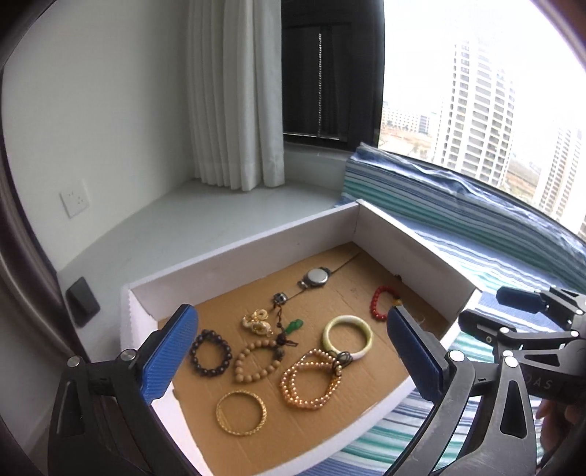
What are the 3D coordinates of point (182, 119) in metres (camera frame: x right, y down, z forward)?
(-0.400, -0.456, 0.677)

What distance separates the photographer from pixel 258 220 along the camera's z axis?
1.894 feet

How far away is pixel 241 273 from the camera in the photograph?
37.7 cm

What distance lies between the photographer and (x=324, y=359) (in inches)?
11.01

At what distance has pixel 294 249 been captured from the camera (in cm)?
41.5

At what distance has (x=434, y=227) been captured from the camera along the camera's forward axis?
544 mm

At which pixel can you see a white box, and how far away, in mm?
[256,249], 366 mm

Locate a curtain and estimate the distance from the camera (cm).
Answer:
(234, 110), 56.3 cm

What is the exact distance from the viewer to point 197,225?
566mm

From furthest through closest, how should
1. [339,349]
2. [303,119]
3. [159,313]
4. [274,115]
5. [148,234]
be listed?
[303,119] → [274,115] → [148,234] → [159,313] → [339,349]

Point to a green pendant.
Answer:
(295, 325)

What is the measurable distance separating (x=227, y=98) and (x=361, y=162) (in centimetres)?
43.9

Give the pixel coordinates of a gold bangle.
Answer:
(240,431)

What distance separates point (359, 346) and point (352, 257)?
0.656 ft

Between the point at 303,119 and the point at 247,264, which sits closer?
the point at 247,264

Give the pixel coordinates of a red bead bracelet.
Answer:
(377,304)

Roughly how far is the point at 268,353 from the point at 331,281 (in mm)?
175

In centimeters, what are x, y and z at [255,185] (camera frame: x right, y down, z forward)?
(-11.7, -18.9, 71.7)

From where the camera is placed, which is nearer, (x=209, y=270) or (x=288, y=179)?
(x=209, y=270)

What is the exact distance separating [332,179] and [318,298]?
43.7 centimetres

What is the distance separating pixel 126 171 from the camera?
563mm

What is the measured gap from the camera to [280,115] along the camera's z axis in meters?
0.607

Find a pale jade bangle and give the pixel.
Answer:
(347, 319)
